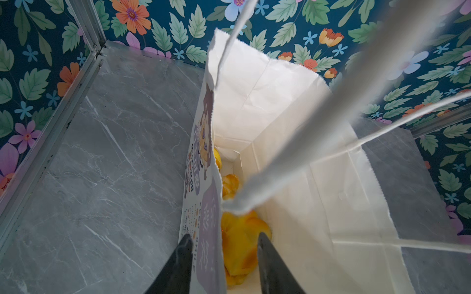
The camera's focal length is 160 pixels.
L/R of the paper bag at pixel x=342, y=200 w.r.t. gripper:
right
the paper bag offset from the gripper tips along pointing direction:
56 millimetres
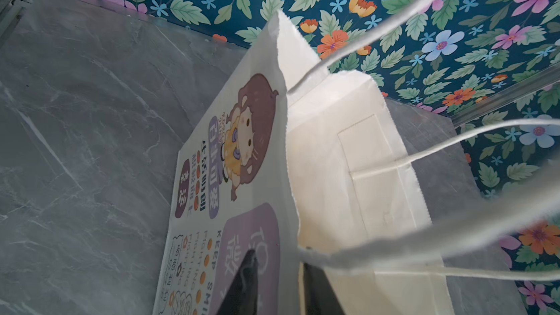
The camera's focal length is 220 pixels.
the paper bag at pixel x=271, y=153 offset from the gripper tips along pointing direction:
45 millimetres
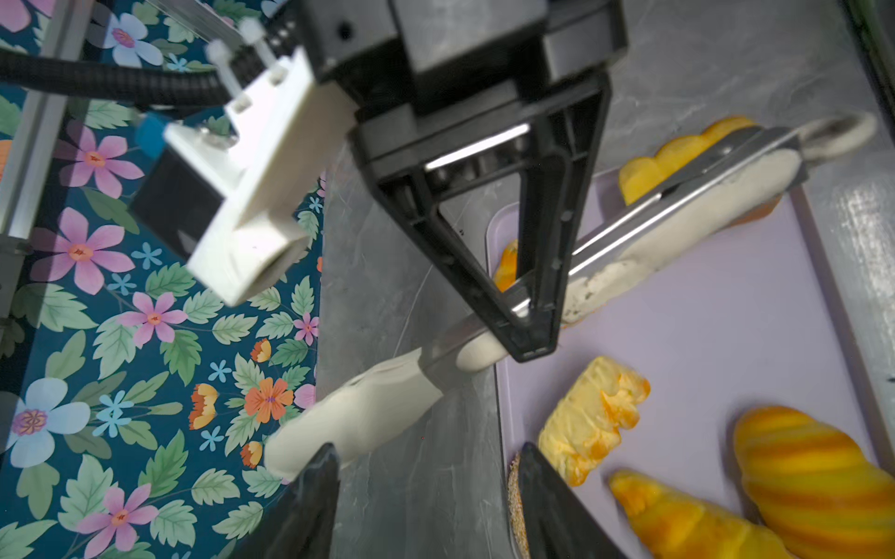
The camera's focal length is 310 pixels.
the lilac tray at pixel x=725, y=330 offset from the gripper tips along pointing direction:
151 millimetres
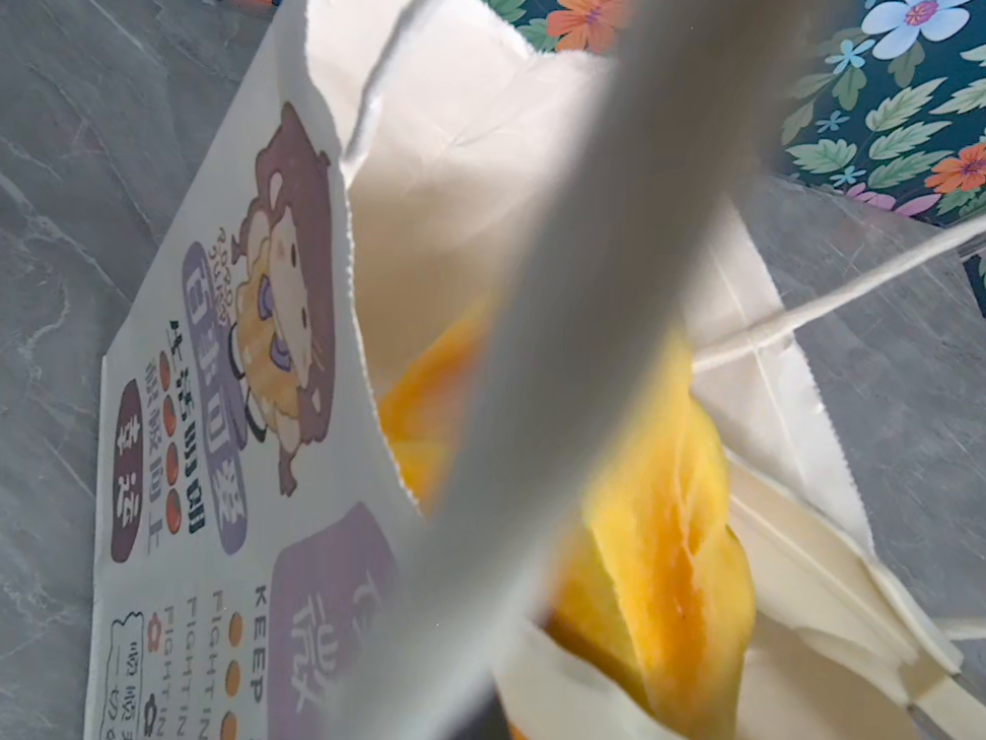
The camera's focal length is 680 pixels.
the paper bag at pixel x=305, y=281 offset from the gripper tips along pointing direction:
62 millimetres
